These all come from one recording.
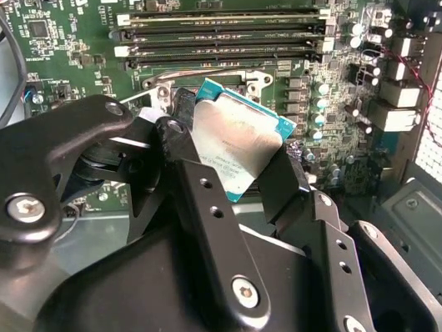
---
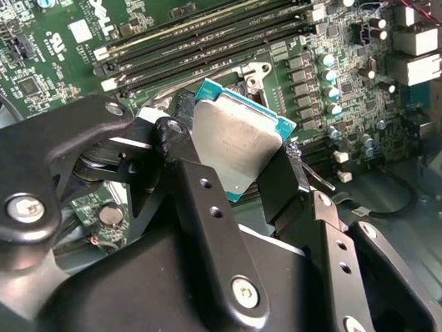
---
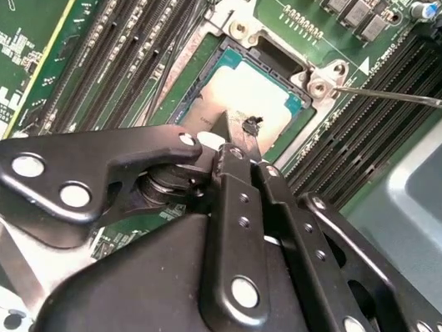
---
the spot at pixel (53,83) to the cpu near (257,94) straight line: 8.9 cm
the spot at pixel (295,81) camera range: 15.3 cm
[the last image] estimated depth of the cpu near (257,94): 14.9 cm
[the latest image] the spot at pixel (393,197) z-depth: 17.7 cm
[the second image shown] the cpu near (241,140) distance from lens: 14.1 cm
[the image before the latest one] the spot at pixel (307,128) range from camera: 26.6 cm
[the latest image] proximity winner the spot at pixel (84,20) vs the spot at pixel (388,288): the spot at pixel (388,288)
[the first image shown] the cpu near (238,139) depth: 13.8 cm
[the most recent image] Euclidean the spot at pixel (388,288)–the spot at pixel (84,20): 13.9 cm
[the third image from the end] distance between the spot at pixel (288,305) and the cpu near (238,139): 7.5 cm
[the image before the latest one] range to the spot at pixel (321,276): 8.5 cm
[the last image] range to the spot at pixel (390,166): 18.3 cm
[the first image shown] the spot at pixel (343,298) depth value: 7.7 cm
